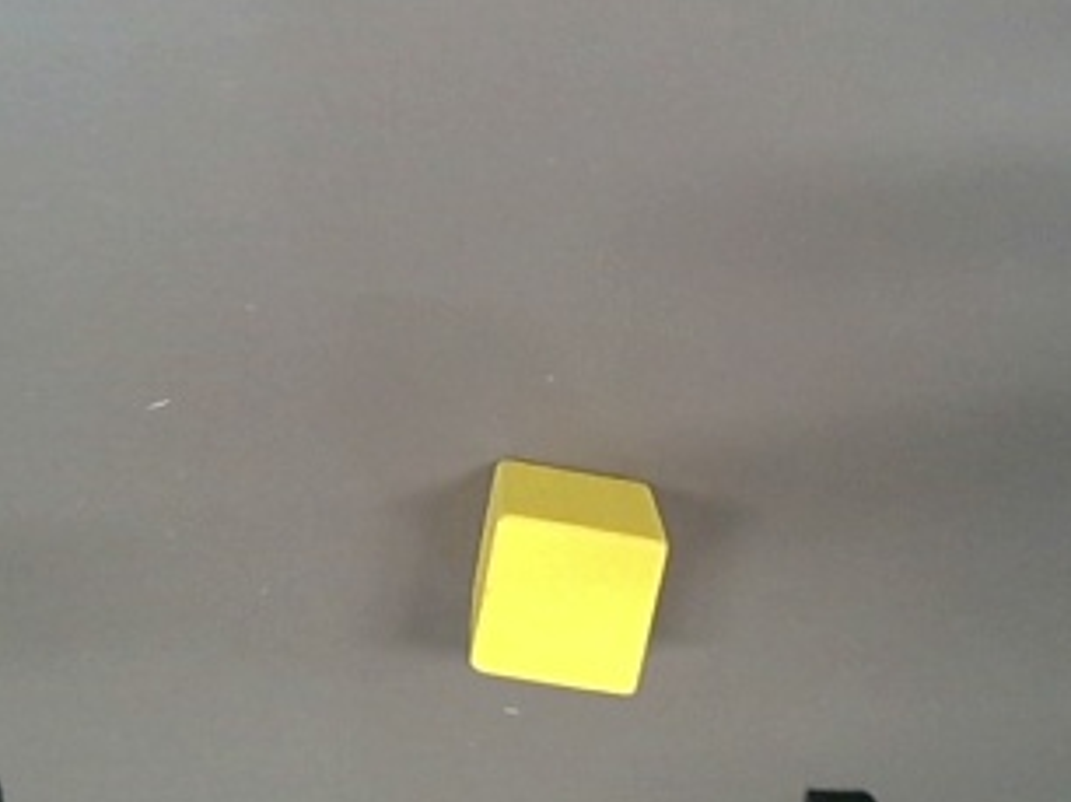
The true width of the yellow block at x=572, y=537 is 5.0 cm.
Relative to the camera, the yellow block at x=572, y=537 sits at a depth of 38.4 cm.
